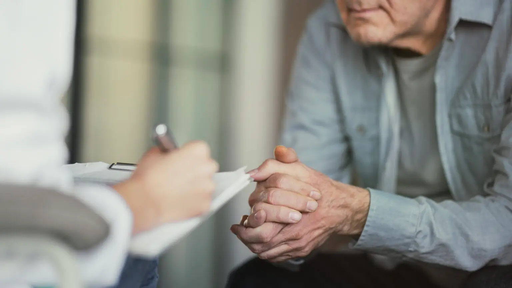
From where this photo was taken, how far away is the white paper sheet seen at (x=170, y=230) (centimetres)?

79.6

